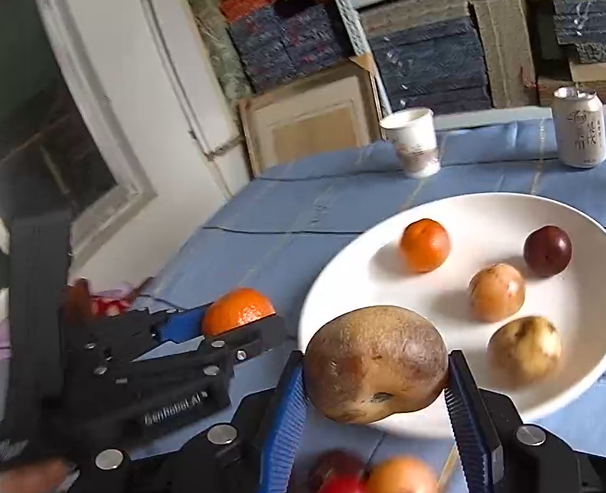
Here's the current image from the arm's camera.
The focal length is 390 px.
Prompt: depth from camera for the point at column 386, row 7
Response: 116.8 cm

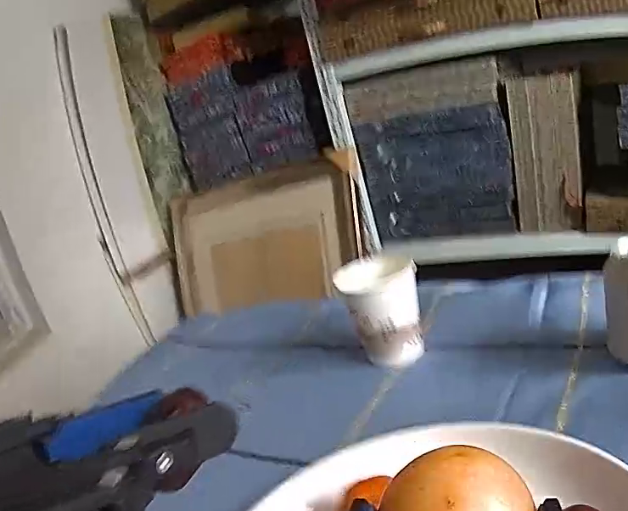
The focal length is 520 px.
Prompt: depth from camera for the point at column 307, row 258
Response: 138.8 cm

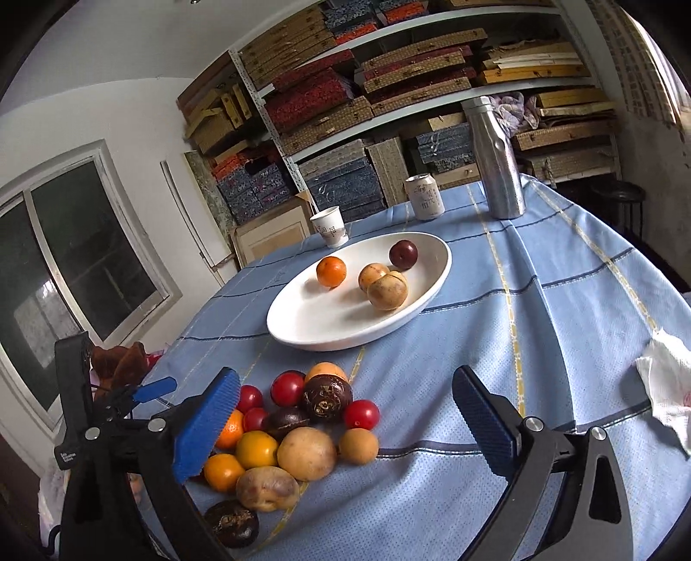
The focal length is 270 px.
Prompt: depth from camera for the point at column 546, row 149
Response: 86.2 cm

